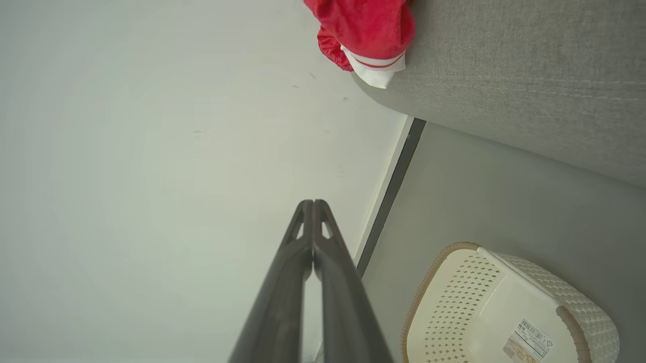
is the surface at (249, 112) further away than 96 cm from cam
no
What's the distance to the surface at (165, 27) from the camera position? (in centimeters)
41.1 cm
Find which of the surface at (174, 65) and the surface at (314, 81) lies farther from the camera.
the surface at (314, 81)
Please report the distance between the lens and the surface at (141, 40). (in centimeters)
40.9 cm
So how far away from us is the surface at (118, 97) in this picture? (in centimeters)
43.6 cm
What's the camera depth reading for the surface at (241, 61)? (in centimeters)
46.3 cm
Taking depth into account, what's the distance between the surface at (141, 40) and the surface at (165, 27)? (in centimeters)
4.8 cm
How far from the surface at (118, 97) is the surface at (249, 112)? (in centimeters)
23.0 cm
